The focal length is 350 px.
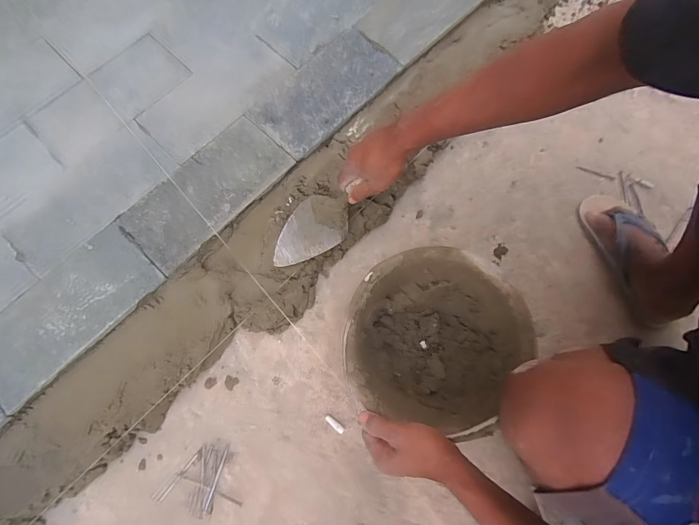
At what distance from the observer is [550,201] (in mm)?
706

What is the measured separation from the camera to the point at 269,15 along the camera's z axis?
75.0 centimetres

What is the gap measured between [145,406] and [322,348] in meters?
0.29

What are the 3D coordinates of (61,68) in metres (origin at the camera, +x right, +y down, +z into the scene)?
(-0.580, -0.391, 0.713)

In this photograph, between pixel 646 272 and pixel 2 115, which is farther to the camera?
pixel 2 115

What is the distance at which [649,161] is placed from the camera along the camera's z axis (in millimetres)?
735

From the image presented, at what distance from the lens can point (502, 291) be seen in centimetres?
49.2

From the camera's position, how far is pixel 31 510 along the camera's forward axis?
21.16 inches

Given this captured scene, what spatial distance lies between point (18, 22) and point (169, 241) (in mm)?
625

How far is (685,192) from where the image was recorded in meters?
0.70

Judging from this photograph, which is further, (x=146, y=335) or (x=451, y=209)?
(x=451, y=209)

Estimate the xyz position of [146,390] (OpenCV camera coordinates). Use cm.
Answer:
(-32.5, 20.5, 56.8)

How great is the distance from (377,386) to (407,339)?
0.11 meters

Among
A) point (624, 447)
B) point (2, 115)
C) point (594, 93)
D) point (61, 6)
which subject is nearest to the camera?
point (624, 447)

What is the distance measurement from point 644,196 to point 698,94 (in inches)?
20.62

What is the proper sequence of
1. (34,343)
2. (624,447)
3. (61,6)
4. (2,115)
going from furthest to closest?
(61,6)
(2,115)
(34,343)
(624,447)

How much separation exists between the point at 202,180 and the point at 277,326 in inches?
11.75

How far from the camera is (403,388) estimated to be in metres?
0.57

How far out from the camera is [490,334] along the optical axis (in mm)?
540

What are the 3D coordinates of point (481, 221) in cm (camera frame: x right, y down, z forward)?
(26.0, -8.2, 69.8)

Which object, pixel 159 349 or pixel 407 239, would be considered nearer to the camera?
pixel 159 349

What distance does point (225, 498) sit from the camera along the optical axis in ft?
1.85

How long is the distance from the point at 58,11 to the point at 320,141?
0.65 metres
